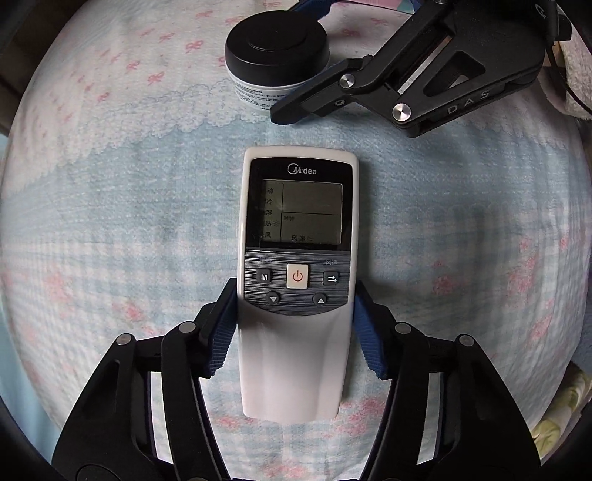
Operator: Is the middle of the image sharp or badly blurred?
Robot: Fairly sharp
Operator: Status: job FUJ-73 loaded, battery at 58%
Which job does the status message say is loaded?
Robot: FUJ-73
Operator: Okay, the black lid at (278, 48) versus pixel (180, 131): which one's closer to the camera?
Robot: The black lid at (278, 48)
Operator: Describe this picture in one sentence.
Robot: A white remote control lies on a pale blue and pink patterned cloth between two gripper fingers, with a round black-topped container and another black gripper nearby.
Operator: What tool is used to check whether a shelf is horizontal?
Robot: A spirit level
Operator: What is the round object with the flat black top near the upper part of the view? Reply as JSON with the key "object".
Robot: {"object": "small container with a black lid"}
